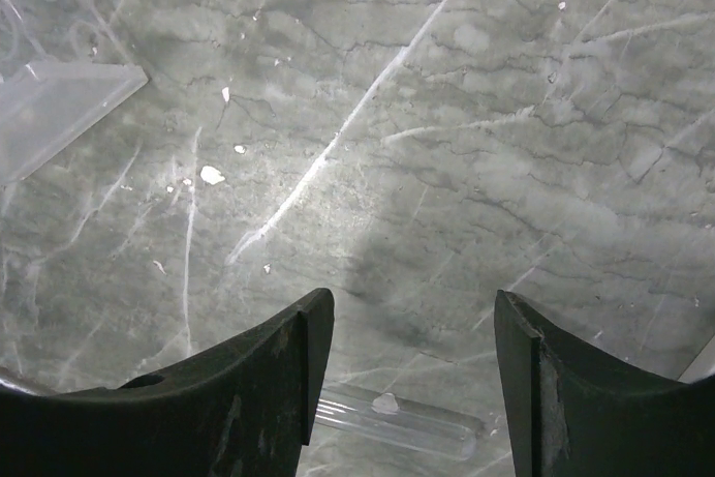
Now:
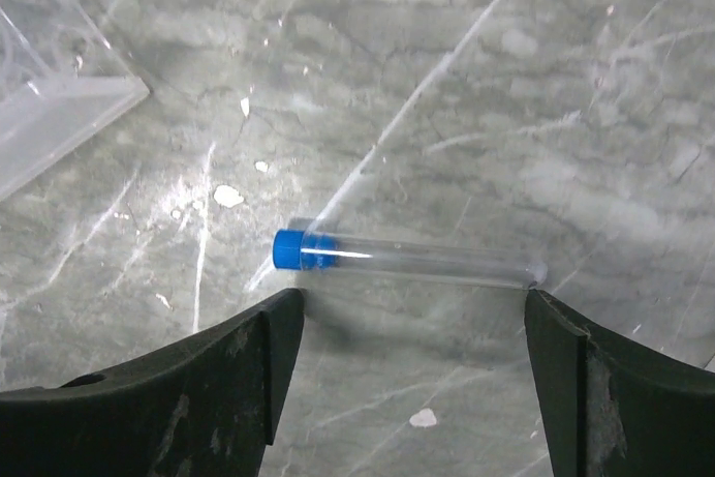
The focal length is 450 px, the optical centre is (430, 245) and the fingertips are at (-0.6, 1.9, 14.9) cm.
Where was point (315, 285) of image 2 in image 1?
[286, 262]
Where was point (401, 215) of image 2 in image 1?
[362, 201]
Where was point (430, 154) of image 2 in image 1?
[388, 144]
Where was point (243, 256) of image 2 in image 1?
[224, 231]
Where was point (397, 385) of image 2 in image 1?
[360, 367]
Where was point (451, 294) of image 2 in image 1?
[409, 282]
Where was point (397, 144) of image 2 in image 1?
[357, 133]
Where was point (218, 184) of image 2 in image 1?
[203, 164]
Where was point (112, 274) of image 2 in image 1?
[119, 239]
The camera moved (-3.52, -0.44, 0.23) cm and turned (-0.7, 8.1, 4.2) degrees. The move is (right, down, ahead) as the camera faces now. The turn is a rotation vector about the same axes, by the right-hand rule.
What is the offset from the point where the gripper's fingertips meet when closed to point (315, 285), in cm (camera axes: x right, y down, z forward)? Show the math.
Match in image 1: (286, 262)
Lens distortion: small
With the camera's turn undone = (286, 262) rotated by (0.7, -8.1, -4.2) degrees = (214, 271)
Disparity in x = 214 - 315 = -101 px
Pixels from centre = 214 - 430 = -216 px
Depth = (focal length · move right - pixels from centre · move ahead) / disparity = (450 · (-3.52) - (-216) · 0.23) / (-101) = (-1584 - (-49.68)) / (-101) = -1534.32 / (-101) = 15.2 cm
Right of the camera = (x - centre x) · depth / focal length = (315 - 430) · 15.2 / 450 = -3.9 cm
Down from the camera = (y - centre y) · depth / focal length = (285 - 245) · 15.2 / 450 = 1.4 cm
Offset = (right, down, depth) - fingertips = (-3.9, 1.4, 15.2) - (-0.6, 1.9, 14.9) = (-3.3, -0.5, 0.3) cm
Between the fingers? maybe
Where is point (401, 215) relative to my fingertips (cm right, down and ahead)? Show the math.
Match in image 1: (362, 201)
Lens distortion: small
With the camera's turn undone = (362, 201) rotated by (0.7, -8.1, -4.2) degrees = (292, 202)
Disparity in x = 292 - 401 = -109 px
Pixels from centre = 292 - 430 = -138 px
Depth = (focal length · move right - pixels from centre · move ahead) / disparity = (450 · (-3.52) - (-138) · 0.23) / (-109) = (-1584 - (-31.74)) / (-109) = -1552.26 / (-109) = 14.2 cm
Right of the camera = (x - centre x) · depth / focal length = (401 - 430) · 14.2 / 450 = -0.9 cm
Down from the camera = (y - centre y) · depth / focal length = (215 - 245) · 14.2 / 450 = -0.9 cm
Offset = (right, down, depth) - fingertips = (-0.9, -0.9, 14.2) - (-0.6, 1.9, 14.9) = (-0.3, -2.8, -0.7) cm
Between the fingers? no
